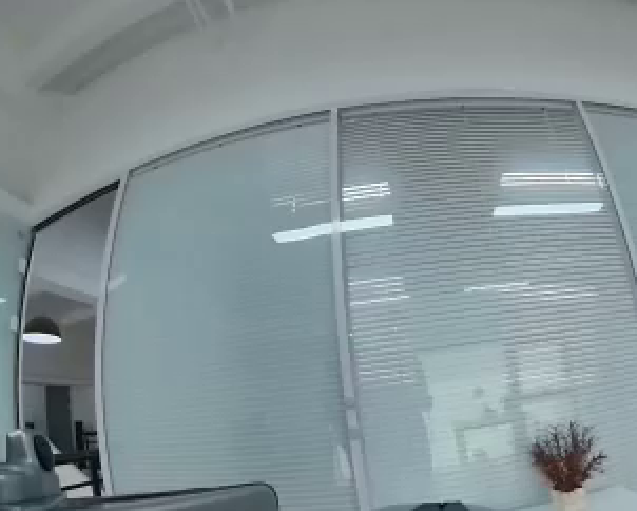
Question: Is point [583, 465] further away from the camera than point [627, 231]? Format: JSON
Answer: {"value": false}

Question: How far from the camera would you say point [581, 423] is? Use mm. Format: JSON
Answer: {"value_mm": 660}

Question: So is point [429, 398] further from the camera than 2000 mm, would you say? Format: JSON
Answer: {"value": false}

